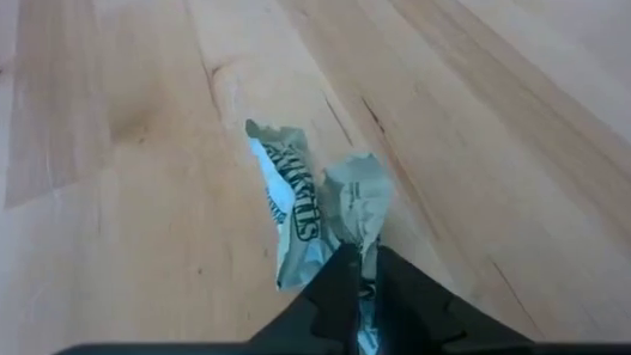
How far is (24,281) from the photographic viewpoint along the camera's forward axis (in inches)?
5.13

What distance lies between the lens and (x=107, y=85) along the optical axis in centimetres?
18.2

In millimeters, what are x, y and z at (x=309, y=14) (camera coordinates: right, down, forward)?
(-3, -77, 186)

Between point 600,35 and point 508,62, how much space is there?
0.039m

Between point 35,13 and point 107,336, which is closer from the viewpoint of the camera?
point 107,336

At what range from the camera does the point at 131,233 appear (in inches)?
5.27

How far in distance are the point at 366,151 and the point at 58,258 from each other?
112 millimetres

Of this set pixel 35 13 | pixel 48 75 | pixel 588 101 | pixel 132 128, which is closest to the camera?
pixel 588 101

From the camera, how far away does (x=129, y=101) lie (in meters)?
0.173

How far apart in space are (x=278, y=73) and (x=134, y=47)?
0.264 ft

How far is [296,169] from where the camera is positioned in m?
0.119

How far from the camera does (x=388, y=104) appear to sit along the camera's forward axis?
0.147m

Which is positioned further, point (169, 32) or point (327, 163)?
point (169, 32)

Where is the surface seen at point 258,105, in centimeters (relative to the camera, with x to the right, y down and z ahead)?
(-2.3, -2.9, 15.8)

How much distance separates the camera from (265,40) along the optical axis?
0.181 metres

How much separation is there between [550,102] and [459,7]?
64 millimetres

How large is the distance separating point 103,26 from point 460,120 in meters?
0.187

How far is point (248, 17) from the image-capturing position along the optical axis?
0.193 meters

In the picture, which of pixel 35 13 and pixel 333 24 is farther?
pixel 35 13

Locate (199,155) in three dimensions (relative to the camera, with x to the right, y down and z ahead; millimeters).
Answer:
(-44, -8, 148)

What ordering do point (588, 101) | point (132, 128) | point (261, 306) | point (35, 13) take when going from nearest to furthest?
point (261, 306) < point (588, 101) < point (132, 128) < point (35, 13)

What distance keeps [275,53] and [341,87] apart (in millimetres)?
39

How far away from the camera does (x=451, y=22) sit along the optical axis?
6.58 inches
